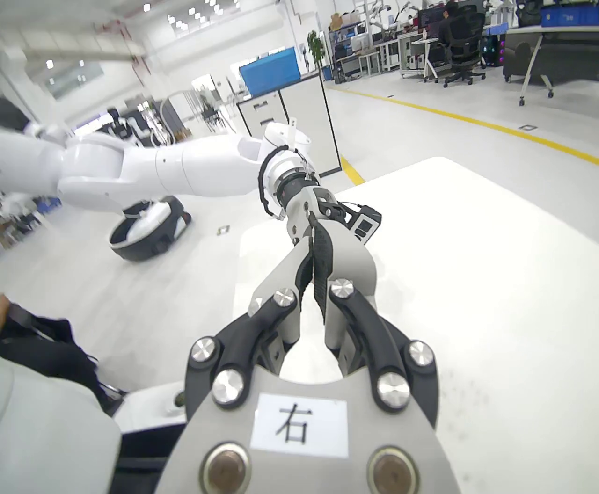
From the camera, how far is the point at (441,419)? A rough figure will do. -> 22 centimetres
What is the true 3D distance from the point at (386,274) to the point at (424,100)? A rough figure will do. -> 405 centimetres
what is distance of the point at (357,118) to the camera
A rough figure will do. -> 364 centimetres
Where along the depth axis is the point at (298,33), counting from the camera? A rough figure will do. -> 524 centimetres
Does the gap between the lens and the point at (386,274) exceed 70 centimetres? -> nope
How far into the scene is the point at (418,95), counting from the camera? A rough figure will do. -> 369 centimetres
